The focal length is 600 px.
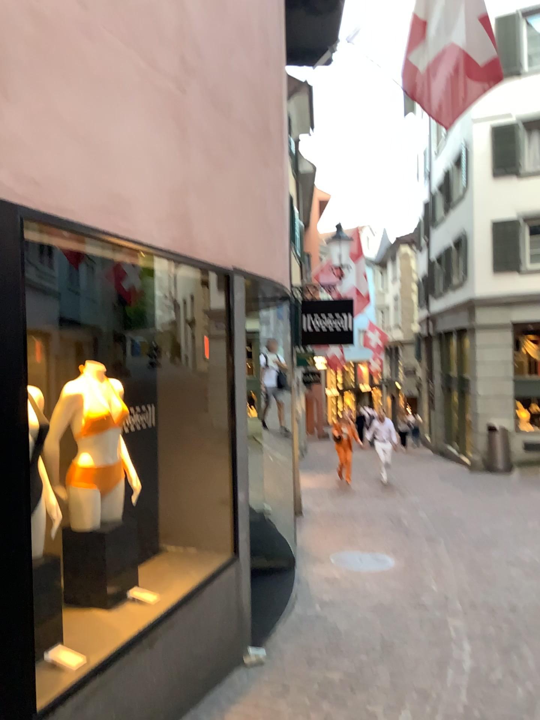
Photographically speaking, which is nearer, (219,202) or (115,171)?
(115,171)

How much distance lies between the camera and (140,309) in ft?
12.7

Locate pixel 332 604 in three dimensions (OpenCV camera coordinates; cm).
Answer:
(49, 198, 468)

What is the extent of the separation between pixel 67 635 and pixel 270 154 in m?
3.45

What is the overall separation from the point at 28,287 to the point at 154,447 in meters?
1.99

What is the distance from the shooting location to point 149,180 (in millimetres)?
2898

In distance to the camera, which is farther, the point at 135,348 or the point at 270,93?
the point at 270,93

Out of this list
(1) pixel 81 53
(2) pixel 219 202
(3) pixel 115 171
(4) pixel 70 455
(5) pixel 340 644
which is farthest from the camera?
(5) pixel 340 644

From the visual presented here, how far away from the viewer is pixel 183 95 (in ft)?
10.7

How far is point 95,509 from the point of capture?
3.13 meters

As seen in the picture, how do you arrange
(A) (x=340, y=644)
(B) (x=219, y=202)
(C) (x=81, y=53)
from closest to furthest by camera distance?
(C) (x=81, y=53)
(B) (x=219, y=202)
(A) (x=340, y=644)

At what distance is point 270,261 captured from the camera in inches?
171

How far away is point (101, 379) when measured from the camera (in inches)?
123

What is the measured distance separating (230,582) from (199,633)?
44 centimetres

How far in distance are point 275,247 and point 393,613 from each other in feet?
9.52

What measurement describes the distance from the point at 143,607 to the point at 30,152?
2.10 meters

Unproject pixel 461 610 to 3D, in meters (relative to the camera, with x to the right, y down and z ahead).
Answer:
(1.48, 1.99, 4.60)

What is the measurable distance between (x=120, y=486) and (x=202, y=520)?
806mm

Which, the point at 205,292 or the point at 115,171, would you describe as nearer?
the point at 115,171

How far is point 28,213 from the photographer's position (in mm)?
2125

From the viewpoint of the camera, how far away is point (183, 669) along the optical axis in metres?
3.11

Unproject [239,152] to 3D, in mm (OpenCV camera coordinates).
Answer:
(-199, -1339, 3992)

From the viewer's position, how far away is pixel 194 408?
3818mm
